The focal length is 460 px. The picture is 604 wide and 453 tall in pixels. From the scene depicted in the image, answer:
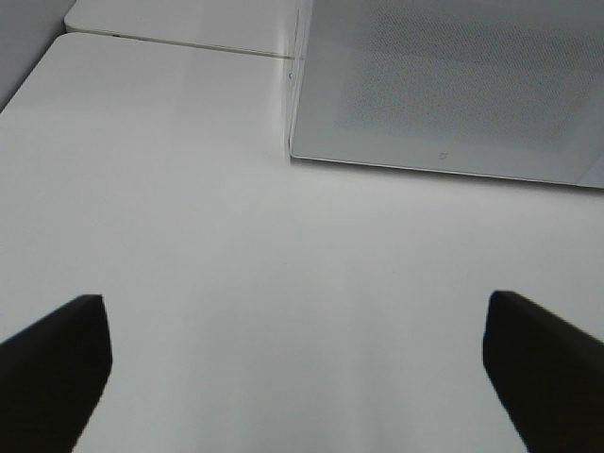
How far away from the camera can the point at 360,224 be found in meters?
0.476

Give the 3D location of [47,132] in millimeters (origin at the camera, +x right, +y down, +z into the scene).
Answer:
(-276, -80, 514)

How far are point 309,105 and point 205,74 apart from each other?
0.234 meters

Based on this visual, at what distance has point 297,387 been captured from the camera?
355mm

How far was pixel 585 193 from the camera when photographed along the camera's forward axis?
1.800 feet

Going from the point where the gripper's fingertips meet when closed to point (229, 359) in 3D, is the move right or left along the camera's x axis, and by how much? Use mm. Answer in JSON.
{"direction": "left", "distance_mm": 55}

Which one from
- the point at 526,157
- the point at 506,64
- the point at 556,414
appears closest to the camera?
the point at 556,414

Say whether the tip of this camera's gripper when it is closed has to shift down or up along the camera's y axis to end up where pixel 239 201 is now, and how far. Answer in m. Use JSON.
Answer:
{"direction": "up", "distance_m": 0.036}

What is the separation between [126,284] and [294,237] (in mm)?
157

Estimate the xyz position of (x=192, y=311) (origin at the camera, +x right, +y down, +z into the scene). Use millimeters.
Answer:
(-90, 88, 388)

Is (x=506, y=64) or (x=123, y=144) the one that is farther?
(x=123, y=144)

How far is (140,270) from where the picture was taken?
41.0cm

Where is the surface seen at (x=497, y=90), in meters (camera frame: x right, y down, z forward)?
(0.187, -0.110, 0.444)

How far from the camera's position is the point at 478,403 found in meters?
0.362

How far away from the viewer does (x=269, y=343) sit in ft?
1.237

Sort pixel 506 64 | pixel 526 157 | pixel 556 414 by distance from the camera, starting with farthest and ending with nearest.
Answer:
pixel 526 157 → pixel 506 64 → pixel 556 414

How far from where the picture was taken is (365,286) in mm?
424

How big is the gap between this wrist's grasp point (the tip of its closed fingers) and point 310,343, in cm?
27.2

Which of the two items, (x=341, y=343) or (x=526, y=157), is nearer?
(x=341, y=343)

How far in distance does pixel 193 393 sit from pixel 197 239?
0.145m

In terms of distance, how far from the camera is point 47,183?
1.524 ft

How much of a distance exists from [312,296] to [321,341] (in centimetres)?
4.2

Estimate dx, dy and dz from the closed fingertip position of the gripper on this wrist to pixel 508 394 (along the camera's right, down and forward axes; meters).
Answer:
(0.049, 0.013, -0.010)

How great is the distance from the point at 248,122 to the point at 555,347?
1.666 ft

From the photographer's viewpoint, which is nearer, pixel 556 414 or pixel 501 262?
pixel 556 414

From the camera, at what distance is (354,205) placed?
0.493 metres

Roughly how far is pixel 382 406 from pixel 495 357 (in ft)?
0.861
